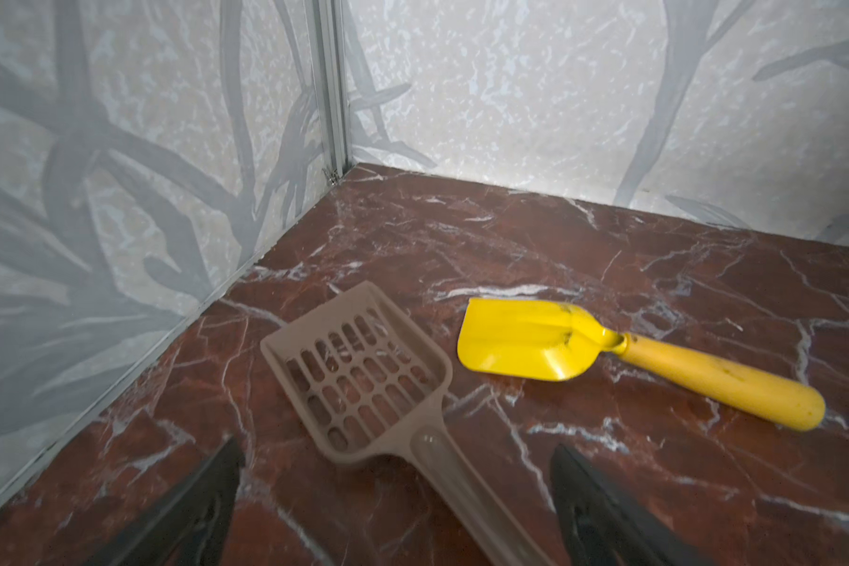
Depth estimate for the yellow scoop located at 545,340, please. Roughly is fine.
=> 21 cm
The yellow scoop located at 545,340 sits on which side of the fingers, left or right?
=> right
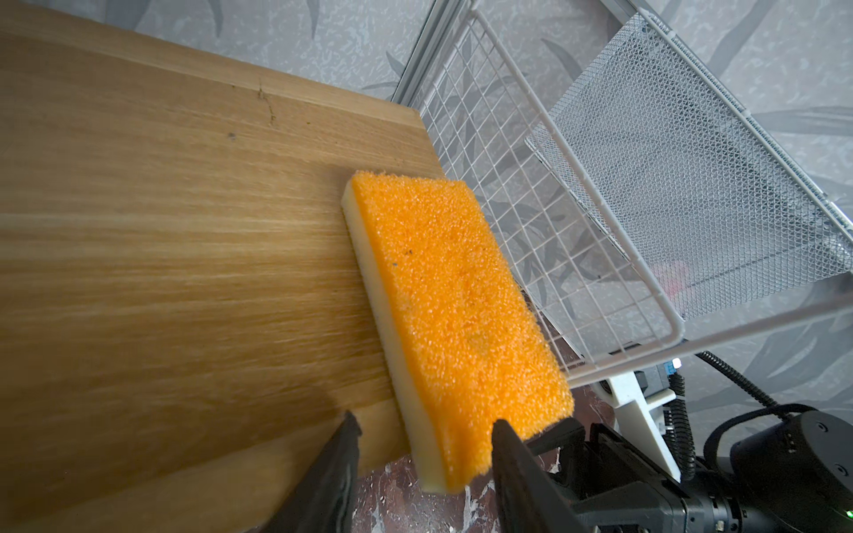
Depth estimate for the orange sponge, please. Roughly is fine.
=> 11 cm
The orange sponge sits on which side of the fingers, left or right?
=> right
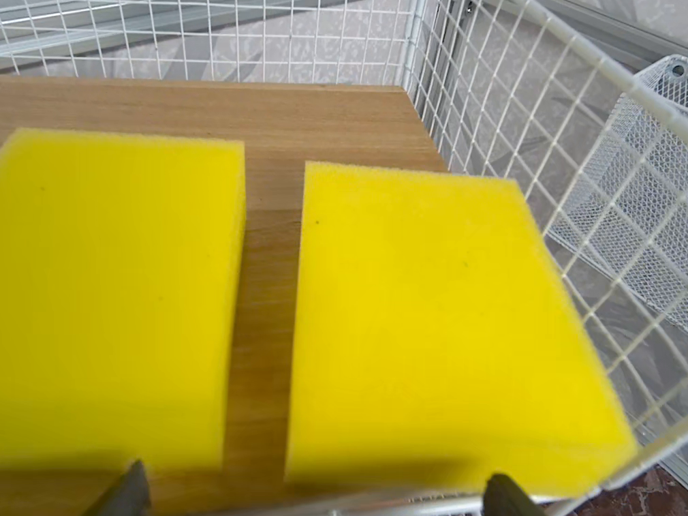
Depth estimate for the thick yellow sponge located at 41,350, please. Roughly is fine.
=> 9 cm
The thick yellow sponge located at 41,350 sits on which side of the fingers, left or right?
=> left
